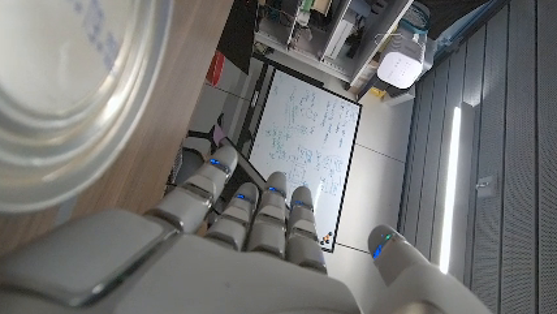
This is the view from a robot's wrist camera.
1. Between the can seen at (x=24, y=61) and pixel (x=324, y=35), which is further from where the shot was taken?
Pixel (x=324, y=35)
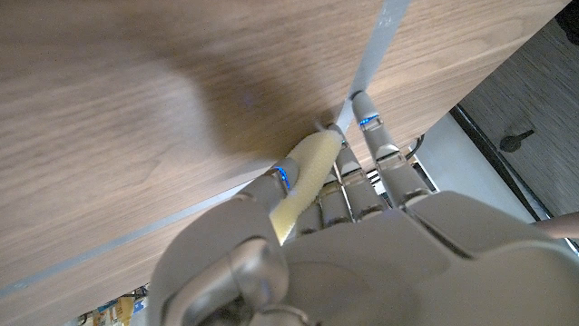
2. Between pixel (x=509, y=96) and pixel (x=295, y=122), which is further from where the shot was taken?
Pixel (x=509, y=96)
